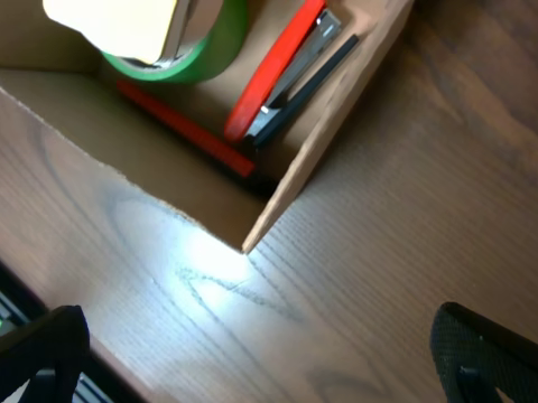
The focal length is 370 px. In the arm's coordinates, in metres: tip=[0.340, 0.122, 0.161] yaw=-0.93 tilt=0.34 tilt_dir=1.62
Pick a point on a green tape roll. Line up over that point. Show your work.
Green tape roll: pixel (209, 59)
Where the gripper would land: (328, 194)
Offset right in the image ~ -0.072 m
Offset up in the image ~ 0.086 m
Image right, in the arm's axes = (cos(yaw), sin(yaw)) = (cos(-0.93), sin(-0.93)) = (0.598, -0.802)
Image up, in the arm's axes = (-sin(yaw), cos(yaw)) = (0.802, 0.598)
Move = offset right * image right + offset up * image up = -0.072 * (0.598, -0.802) + 0.086 * (0.802, 0.598) = (0.026, 0.109) m
New position = tip + move = (0.340, 0.122) + (0.026, 0.109) = (0.366, 0.231) m
Length of the move = sqrt(0.026**2 + 0.109**2) = 0.112 m
Lined up to begin with (within 0.02 m)? 0.112 >= 0.02, so no
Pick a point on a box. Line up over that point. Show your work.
Box: pixel (31, 56)
Where the gripper would land: (328, 194)
Offset right in the image ~ -0.183 m
Offset up in the image ~ 0.089 m
Image right, in the arm's axes = (cos(yaw), sin(yaw)) = (cos(-0.93), sin(-0.93)) = (0.598, -0.802)
Image up, in the arm's axes = (-sin(yaw), cos(yaw)) = (0.802, 0.598)
Move = offset right * image right + offset up * image up = -0.183 * (0.598, -0.802) + 0.089 * (0.802, 0.598) = (-0.038, 0.200) m
New position = tip + move = (0.340, 0.122) + (-0.038, 0.200) = (0.302, 0.322) m
Length of the move = sqrt((-0.038)**2 + 0.200**2) = 0.204 m
Lined up to begin with (within 0.02 m)? 0.204 >= 0.02, so no
